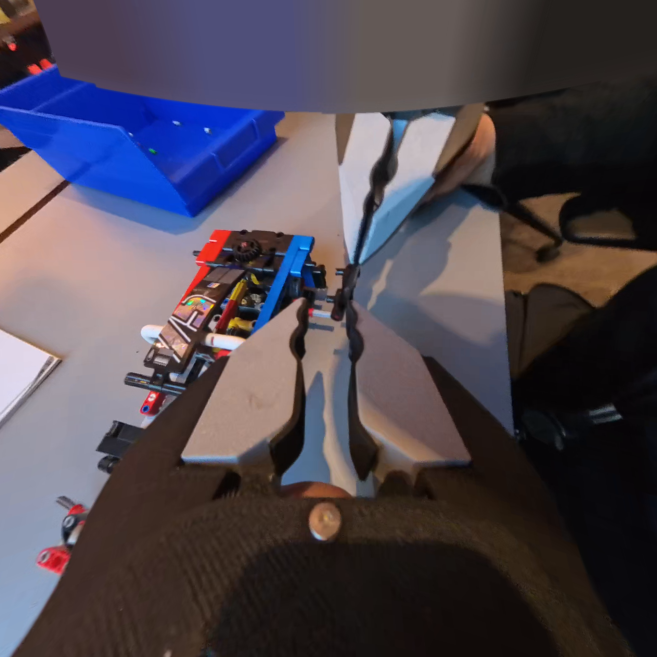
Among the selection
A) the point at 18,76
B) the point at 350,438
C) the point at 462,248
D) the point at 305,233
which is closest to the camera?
the point at 350,438

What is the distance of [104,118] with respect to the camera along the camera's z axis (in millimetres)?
424

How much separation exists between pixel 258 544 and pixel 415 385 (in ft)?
0.18

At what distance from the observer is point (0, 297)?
11.59 inches

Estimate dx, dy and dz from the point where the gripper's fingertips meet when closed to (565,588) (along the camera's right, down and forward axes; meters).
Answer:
(0.039, 0.058, -0.107)

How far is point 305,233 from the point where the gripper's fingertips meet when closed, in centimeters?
16.3

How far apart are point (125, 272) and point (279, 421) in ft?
1.01

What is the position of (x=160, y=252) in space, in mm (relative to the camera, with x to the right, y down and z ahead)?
(-184, -83, 302)

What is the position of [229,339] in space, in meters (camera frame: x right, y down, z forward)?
(-0.056, 0.006, 0.157)

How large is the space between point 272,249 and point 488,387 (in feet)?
0.61

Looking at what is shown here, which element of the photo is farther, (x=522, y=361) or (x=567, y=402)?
(x=522, y=361)

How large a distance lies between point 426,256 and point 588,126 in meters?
0.16

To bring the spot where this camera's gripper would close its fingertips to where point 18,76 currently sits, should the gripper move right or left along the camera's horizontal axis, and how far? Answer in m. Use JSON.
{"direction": "left", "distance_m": 1.462}

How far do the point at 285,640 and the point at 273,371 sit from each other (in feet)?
0.20

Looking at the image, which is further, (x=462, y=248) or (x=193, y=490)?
(x=462, y=248)

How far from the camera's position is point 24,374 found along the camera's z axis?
0.23 metres

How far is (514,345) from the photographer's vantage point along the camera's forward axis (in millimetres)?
308

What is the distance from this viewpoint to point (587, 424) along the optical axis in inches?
6.57

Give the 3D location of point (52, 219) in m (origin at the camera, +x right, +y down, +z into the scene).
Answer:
(-0.362, -0.143, 0.362)

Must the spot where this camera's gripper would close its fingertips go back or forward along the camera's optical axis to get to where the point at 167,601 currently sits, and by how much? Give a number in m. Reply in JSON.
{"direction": "back", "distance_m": 0.111}

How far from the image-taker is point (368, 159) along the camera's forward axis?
0.562ft

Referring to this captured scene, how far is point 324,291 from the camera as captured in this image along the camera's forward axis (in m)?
0.24

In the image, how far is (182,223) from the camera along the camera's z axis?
32.5 cm

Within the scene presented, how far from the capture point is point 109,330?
253mm

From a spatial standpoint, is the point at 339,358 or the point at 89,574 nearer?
the point at 89,574

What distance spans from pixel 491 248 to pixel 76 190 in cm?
54.3

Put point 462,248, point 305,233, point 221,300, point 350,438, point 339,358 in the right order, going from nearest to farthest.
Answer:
point 350,438 → point 221,300 → point 339,358 → point 462,248 → point 305,233
